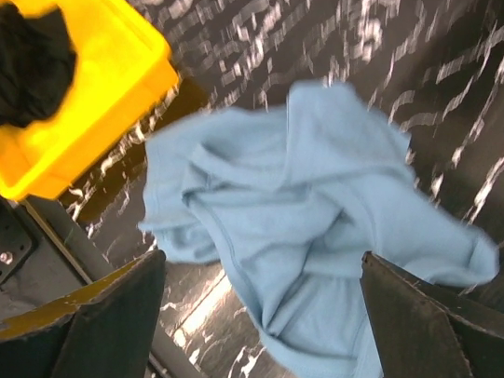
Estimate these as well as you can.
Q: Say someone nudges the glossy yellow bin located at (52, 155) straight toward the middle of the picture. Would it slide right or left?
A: right
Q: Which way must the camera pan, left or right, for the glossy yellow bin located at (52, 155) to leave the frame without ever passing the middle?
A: right
